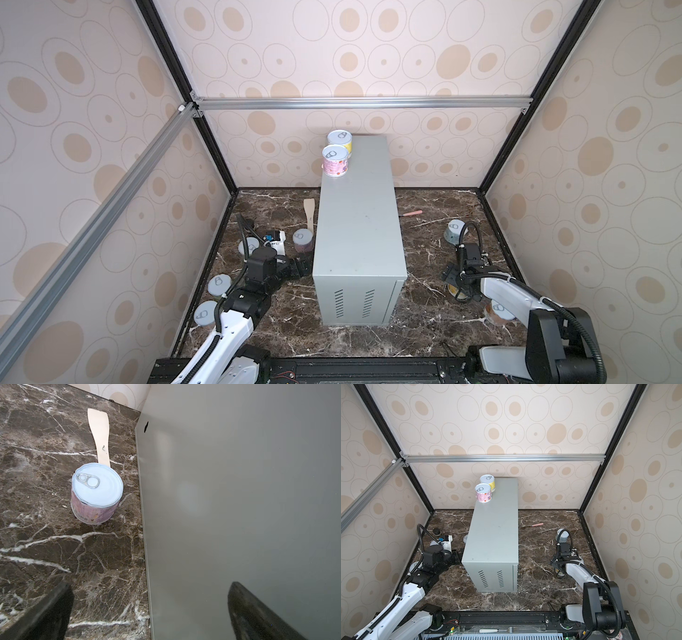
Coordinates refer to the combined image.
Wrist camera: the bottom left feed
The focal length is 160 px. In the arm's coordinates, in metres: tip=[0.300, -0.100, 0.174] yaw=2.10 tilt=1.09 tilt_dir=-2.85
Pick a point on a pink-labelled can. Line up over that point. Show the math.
Pink-labelled can: pixel (97, 493)
Going straight down, the gripper lands at: (99, 604)
Gap right in the picture: about -0.034 m
Gap up in the picture: about 0.128 m
Picture right, in the arm's axes = (cos(yaw), sin(yaw)) = (cos(2.10), sin(2.10)) = (-0.505, 0.863)
Picture up, in the arm's axes = (-sin(yaw), cos(yaw)) = (-0.863, -0.505)
Move = gap right * picture right + gap up * picture up = -0.034 * (-0.505, 0.863) + 0.128 * (-0.863, -0.505) = (-0.093, -0.094) m
Target = tip + move = (0.300, -0.100) + (-0.093, -0.094) = (0.207, -0.194) m
Length of the move = sqrt((-0.093)^2 + (-0.094)^2) = 0.132 m
Lined up before moving (within 0.02 m)? 0.132 >= 0.02, so no
